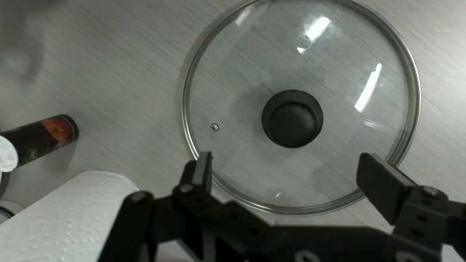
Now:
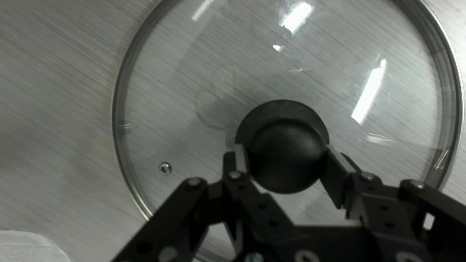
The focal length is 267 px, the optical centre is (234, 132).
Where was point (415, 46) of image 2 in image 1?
[389, 62]
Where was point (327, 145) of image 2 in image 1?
[321, 122]
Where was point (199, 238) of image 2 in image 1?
on the gripper
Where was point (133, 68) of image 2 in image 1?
[196, 67]
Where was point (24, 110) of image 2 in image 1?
[122, 91]
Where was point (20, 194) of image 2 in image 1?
[113, 147]
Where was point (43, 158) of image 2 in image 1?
[131, 124]
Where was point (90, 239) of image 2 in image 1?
[157, 182]
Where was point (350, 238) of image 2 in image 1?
on the gripper
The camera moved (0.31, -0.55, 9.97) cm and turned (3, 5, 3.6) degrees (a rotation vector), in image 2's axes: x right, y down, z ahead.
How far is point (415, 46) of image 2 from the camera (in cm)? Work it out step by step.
In image 1: (389, 62)
Lens distortion: small
With the camera's turn undone = (389, 62) rotated by (-3, -5, -3.6) degrees = (354, 71)
Disparity in x = 354 - 415 = -61 px
Pixels from centre = 354 - 234 = 120 px
Depth = (focal length · move right - pixels from centre · move ahead) / disparity = (267 · 0.31 - 120 · 9.97) / (-61) = (82.77 - 1196.4) / (-61) = -1113.63 / (-61) = 18.3 cm
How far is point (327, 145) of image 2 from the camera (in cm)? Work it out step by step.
In image 1: (321, 122)
Lens distortion: small
With the camera's turn undone = (321, 122) rotated by (-3, -5, -3.6) degrees = (295, 131)
Disparity in x = 295 - 327 = -32 px
Pixels from centre = 295 - 234 = 61 px
Depth = (focal length · move right - pixels from centre · move ahead) / disparity = (267 · 0.31 - 61 · 9.97) / (-32) = (82.77 - 608.17) / (-32) = -525.4 / (-32) = 16.4 cm
